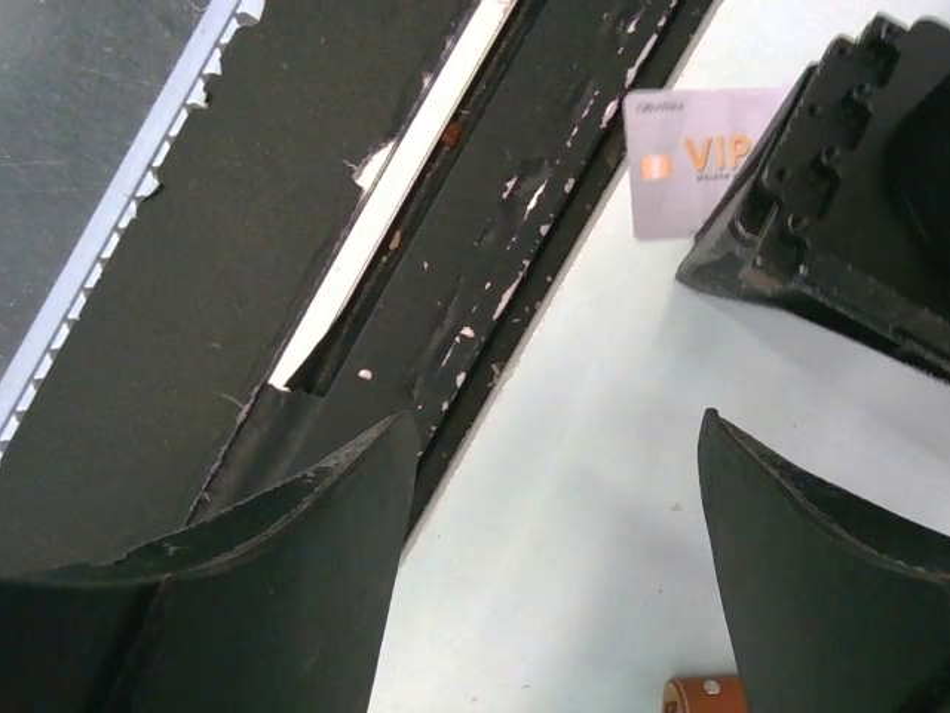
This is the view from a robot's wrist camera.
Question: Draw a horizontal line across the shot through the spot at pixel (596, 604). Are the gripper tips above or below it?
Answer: above

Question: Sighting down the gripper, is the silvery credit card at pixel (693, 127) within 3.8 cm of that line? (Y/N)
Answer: N

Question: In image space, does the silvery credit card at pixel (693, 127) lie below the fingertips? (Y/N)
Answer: N

